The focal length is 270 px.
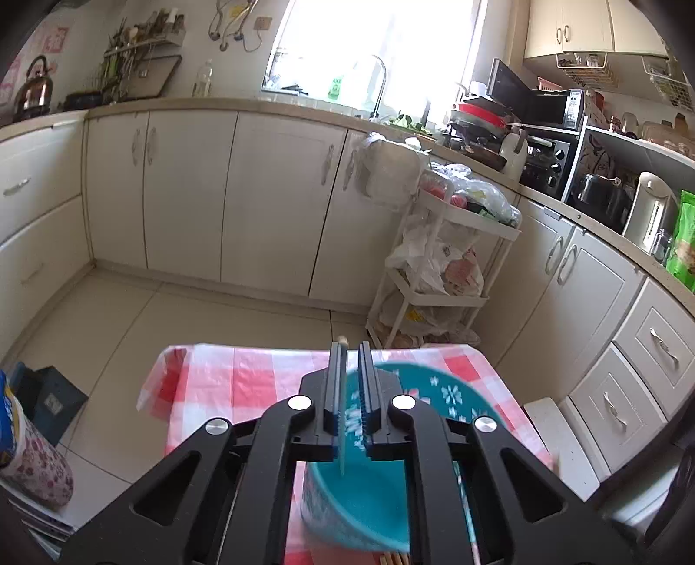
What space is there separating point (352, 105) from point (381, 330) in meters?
1.124

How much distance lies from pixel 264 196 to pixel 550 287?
3.426ft

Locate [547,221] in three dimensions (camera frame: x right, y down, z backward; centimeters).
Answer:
(74.3, -22.4, -75.7)

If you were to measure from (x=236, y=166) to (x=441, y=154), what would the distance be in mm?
695

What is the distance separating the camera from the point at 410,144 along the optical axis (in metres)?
0.717

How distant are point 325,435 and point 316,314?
1.076m

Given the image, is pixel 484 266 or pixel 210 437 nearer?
pixel 210 437

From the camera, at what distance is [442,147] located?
783mm

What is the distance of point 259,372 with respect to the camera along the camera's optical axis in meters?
0.313

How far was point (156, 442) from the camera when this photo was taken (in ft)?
1.563

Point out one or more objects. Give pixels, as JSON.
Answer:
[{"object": "thin stick", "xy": [342, 435]}]

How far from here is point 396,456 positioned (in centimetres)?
6.6

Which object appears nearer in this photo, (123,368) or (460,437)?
(460,437)

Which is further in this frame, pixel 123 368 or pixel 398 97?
pixel 398 97

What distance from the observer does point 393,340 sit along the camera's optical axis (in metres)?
0.920

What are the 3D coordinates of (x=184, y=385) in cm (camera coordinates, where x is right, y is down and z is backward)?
(-18.9, 12.1, -25.7)

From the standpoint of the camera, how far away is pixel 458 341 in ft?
3.226

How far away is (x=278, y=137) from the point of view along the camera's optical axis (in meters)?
0.757
